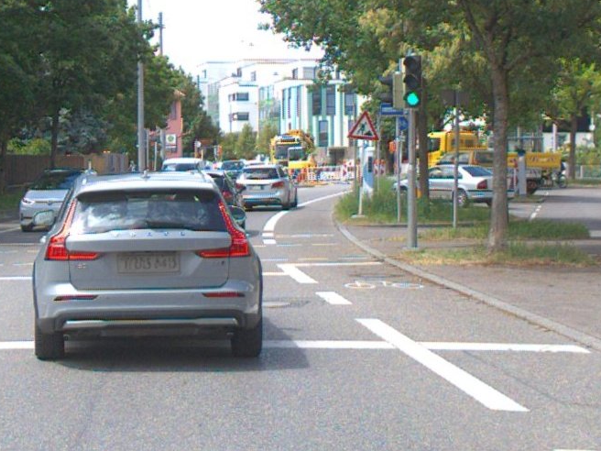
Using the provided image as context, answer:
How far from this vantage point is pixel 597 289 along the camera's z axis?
18408mm

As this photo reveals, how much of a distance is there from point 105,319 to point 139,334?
1.63ft

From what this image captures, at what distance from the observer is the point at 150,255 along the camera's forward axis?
11047 millimetres

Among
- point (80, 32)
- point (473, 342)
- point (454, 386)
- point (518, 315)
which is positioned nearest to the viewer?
point (454, 386)

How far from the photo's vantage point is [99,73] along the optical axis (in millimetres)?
56122

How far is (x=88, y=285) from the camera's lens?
1106cm

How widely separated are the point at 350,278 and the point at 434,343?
7.09m

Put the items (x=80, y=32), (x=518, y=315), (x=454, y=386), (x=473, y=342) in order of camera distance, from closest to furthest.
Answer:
(x=454, y=386) → (x=473, y=342) → (x=518, y=315) → (x=80, y=32)

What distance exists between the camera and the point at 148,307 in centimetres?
1097

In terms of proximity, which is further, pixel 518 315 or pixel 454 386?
pixel 518 315

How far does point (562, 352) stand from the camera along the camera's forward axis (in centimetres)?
1278

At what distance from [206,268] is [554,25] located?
40.8ft

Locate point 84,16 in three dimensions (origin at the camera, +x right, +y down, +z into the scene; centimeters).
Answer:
(-686, -639, 4677)

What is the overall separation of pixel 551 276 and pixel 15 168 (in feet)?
150

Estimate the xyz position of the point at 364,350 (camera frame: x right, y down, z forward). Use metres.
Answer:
(0.52, 1.00, 12.62)

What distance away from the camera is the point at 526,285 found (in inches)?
739

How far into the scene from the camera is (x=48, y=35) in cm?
4668

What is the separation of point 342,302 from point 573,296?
2.71m

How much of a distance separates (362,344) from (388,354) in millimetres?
707

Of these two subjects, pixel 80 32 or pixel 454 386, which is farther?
pixel 80 32

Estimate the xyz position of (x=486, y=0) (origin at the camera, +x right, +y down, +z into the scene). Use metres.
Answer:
(2.65, -3.08, 21.62)

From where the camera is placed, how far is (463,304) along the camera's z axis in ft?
54.8
